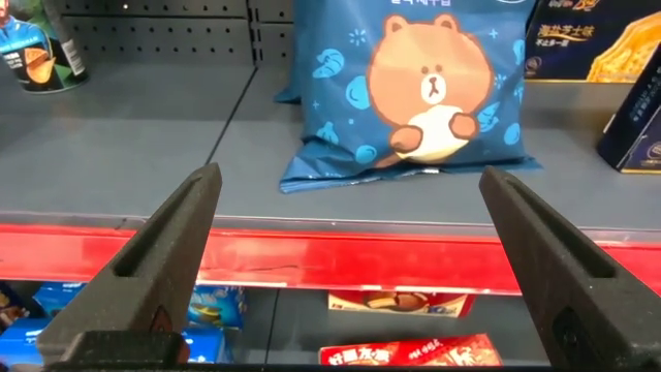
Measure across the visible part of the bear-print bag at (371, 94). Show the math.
Actual size ≈ 21.2 cm
Edges: (278, 96), (523, 91)
Size in the image = √((523 - 278)² + (96 - 91)²) = 245 px
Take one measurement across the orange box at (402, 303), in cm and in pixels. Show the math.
Actual size ≈ 23.0 cm
Edges: (328, 300), (471, 306)
Size in the image = √((471 - 328)² + (306 - 300)²) = 143 px
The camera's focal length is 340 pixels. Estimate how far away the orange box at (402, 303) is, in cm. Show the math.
Distance = focal length · actual size / size in the image = 340 · 23.0 / 143 = 54.7 cm
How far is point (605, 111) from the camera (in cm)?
33.3
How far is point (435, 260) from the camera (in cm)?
21.7
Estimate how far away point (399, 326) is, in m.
0.544
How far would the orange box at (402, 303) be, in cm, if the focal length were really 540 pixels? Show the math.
Distance = focal length · actual size / size in the image = 540 · 23.0 / 143 = 86.9 cm
